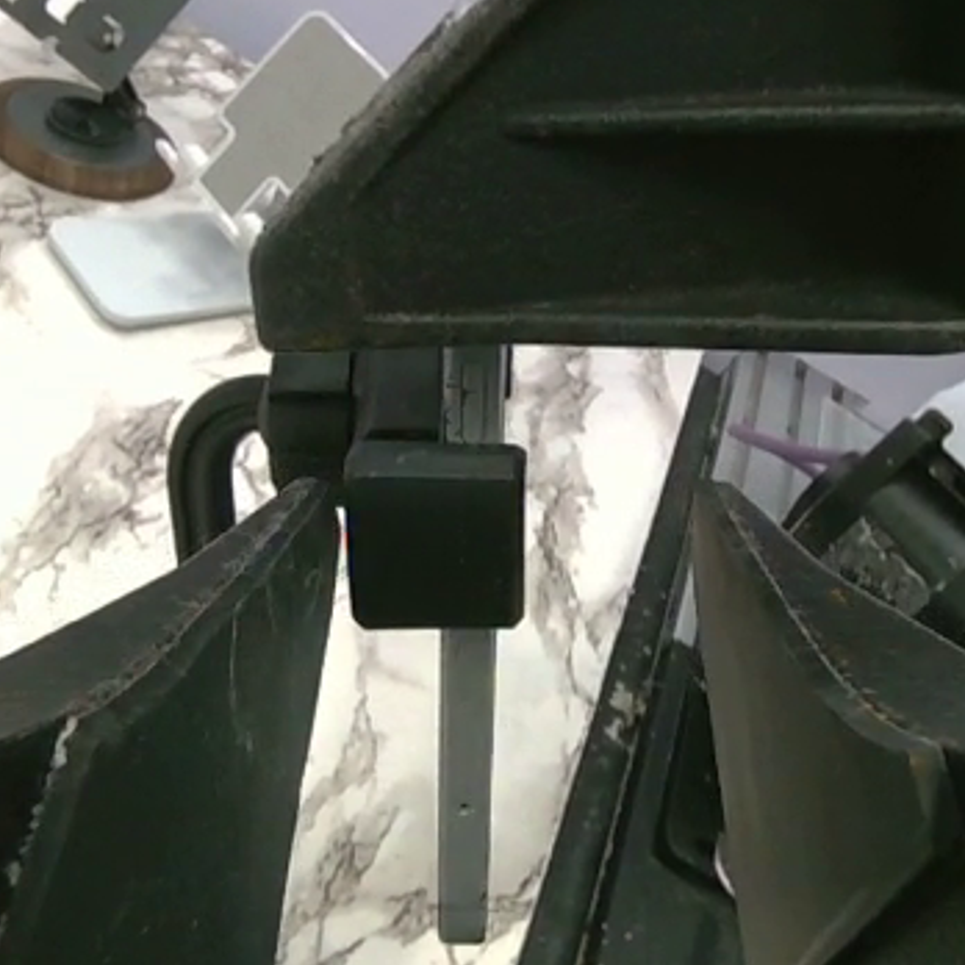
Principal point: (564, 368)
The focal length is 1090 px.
**Question:** I'm trying to figure out where the thin grey strip is compared to the tips of the gripper fingers. Can you give me x, y, z in mm? The axes follow the camera: x right, y down, z forward.
**Answer:** (-8, 45, 16)

